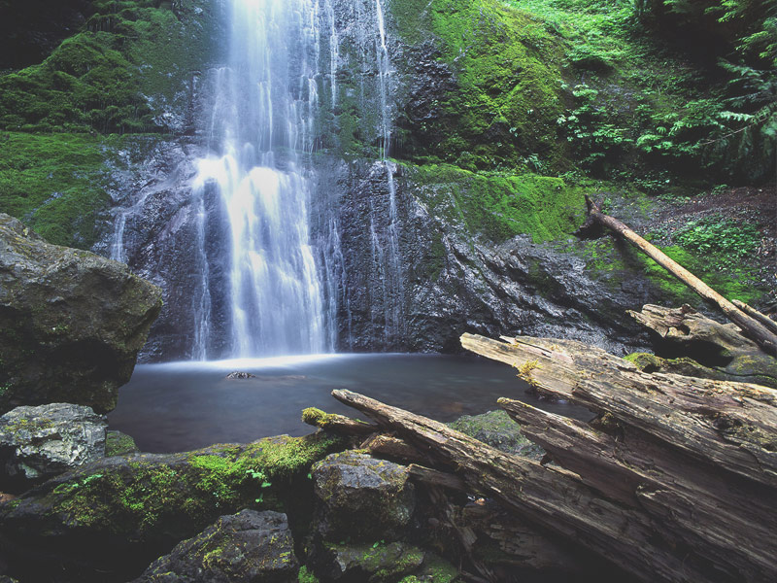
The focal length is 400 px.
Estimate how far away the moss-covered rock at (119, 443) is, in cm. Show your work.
Opposite edges: (104, 449), (138, 449)
Physical size: about 31.1 cm
Size in pixels = 138 - 104 = 34 px
Distance = focal length * physical size / size in pixels = 400 * 31.1 / 34 = 365.9 cm
